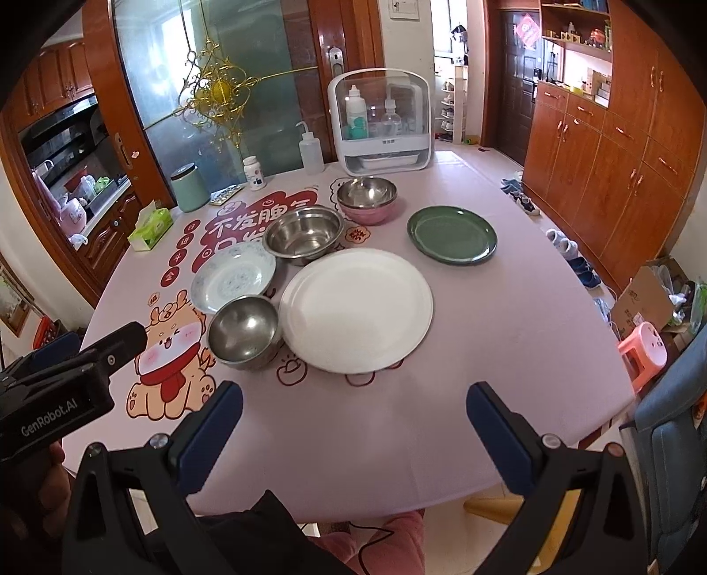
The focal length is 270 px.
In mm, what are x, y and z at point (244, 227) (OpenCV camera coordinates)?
(-263, -185, 589)

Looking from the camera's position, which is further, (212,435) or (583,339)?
(583,339)

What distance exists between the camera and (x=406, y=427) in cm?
29.3

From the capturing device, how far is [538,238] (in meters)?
0.471

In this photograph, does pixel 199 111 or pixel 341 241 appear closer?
pixel 341 241

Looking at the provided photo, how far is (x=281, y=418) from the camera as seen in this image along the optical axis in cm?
31.3

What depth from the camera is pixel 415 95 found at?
1.681 ft

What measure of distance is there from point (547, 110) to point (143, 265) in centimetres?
247.3

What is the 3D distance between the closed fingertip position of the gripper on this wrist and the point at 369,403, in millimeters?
206

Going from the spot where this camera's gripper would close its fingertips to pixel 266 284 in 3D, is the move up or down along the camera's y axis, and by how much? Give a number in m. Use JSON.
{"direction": "up", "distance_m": 0.071}

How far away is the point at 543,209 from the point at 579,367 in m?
2.024

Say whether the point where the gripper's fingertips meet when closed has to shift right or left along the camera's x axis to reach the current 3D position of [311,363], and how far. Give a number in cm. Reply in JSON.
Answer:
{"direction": "left", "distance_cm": 5.7}

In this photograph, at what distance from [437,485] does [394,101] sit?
785 millimetres

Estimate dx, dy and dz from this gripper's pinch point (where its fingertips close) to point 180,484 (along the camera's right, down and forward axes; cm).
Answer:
(-5.4, 1.8, -7.4)

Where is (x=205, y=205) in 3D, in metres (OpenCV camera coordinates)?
(-0.471, -0.314, 0.716)

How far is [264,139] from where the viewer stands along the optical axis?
70.6 cm

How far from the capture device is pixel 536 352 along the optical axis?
32.4 centimetres

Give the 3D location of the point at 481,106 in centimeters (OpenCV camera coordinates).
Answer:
(152.6, -237.6, 232.7)

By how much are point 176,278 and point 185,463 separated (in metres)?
0.574

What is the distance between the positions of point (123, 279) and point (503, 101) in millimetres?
3605

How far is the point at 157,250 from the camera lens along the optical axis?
1.974 feet

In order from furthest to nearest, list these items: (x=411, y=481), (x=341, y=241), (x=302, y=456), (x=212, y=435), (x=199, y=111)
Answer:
(x=199, y=111) → (x=341, y=241) → (x=302, y=456) → (x=411, y=481) → (x=212, y=435)

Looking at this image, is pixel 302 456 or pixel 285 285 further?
pixel 285 285

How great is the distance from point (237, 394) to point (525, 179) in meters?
2.521

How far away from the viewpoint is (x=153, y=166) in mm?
638

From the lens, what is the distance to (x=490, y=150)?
258.6 cm

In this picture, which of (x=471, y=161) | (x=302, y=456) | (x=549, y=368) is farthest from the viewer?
(x=471, y=161)
